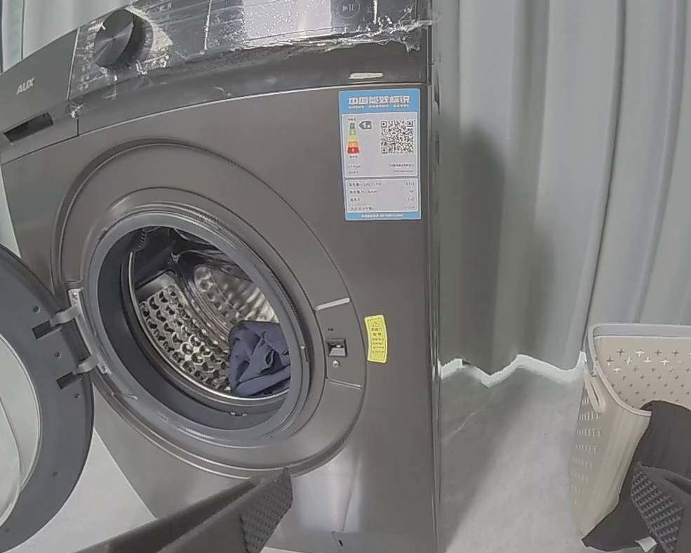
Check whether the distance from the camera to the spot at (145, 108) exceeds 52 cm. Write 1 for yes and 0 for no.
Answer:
0
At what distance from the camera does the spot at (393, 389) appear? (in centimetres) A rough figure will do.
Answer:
Around 39 cm.
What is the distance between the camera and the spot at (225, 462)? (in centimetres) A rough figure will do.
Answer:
Roughly 52 cm from the viewpoint.
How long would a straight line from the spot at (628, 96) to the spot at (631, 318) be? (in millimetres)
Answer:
It's about 615 mm.
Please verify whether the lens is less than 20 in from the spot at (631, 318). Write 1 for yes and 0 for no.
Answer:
0
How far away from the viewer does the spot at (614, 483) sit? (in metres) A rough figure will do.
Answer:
Estimated at 0.39 m.
